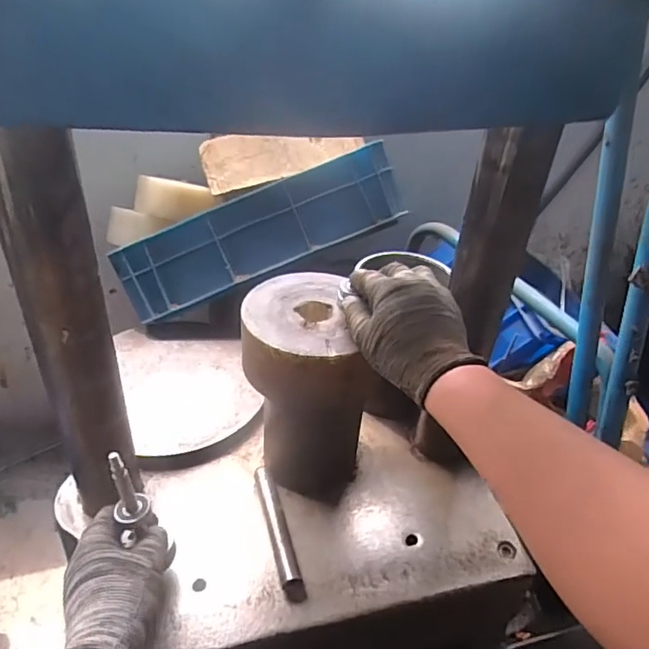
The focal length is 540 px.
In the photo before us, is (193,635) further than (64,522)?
No

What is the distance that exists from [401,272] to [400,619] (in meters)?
0.603

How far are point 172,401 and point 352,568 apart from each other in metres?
0.306

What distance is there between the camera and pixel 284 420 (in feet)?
1.847

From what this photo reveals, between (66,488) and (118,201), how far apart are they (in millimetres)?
551

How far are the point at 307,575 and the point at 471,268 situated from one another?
1.138 ft

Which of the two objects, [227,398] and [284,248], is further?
[284,248]

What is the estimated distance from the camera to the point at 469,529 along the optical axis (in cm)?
60.2

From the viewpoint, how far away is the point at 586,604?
30.8 centimetres

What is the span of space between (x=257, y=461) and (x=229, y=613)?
181 mm

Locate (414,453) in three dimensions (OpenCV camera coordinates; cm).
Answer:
(11.3, 16.2, 67.7)

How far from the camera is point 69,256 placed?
0.412 meters

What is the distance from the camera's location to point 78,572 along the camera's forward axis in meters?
0.437

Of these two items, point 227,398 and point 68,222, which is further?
point 227,398

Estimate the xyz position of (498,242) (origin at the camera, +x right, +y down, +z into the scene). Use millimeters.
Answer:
(165, -78, 514)

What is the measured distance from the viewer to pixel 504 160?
1.545ft

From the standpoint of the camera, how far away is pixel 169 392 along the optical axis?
712mm

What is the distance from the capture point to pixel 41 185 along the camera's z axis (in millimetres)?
372

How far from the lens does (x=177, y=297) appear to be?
0.789 meters

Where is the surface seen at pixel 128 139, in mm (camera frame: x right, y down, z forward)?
(-339, -321, 937)

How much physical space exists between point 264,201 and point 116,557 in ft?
1.679

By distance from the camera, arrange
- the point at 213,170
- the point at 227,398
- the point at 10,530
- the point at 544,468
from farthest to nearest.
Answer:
the point at 10,530, the point at 213,170, the point at 227,398, the point at 544,468

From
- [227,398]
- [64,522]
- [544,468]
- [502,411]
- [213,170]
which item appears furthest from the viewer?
[213,170]
